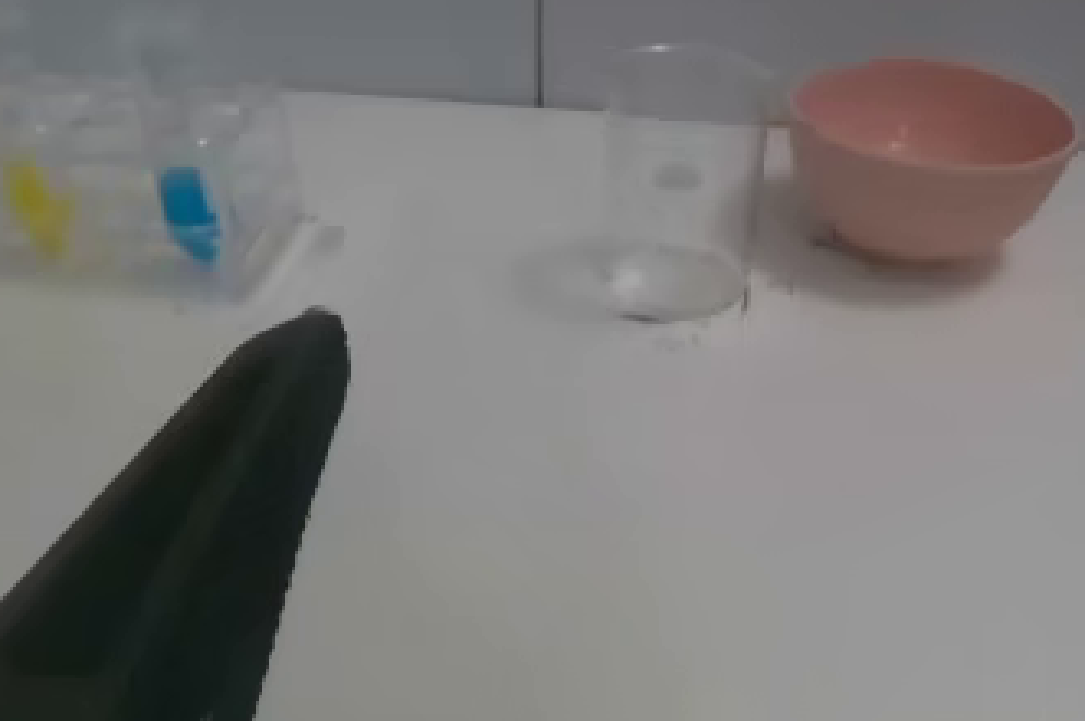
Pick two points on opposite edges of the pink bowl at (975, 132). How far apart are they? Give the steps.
Physical size: about 12.7 cm
Opposite edges: (794, 160), (1066, 160)
Apparent size = 1066 - 794 = 272 px
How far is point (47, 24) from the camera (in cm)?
68.4
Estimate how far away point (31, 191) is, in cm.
47.8
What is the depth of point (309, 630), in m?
0.347
